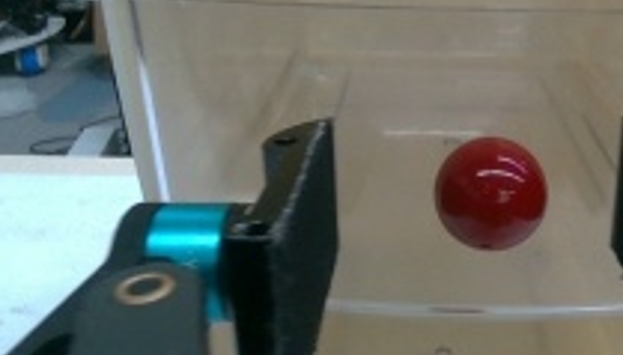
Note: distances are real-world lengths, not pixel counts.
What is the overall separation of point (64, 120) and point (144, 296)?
7.341 feet

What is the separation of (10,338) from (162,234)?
23.0 cm

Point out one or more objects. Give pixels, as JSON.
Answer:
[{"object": "clear drawer", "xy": [481, 88]}, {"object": "red knob", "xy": [490, 192]}]

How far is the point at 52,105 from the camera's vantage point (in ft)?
7.530

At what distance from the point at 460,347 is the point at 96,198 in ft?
0.747

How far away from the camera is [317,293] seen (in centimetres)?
8.8

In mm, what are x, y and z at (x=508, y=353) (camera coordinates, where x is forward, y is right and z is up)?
(237, 74, -66)

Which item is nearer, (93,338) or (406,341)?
(93,338)

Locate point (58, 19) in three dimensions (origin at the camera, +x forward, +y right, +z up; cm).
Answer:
(267.9, -97.4, 62.2)

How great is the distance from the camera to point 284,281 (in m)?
0.075

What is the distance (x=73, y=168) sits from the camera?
415mm

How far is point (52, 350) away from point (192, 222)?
20mm

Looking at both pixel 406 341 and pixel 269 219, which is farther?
pixel 406 341

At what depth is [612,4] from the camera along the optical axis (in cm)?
21.4

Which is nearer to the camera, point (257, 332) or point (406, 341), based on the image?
point (257, 332)

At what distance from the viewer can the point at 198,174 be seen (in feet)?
0.390

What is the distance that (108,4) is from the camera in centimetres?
11.5

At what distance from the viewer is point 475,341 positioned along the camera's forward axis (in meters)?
0.244
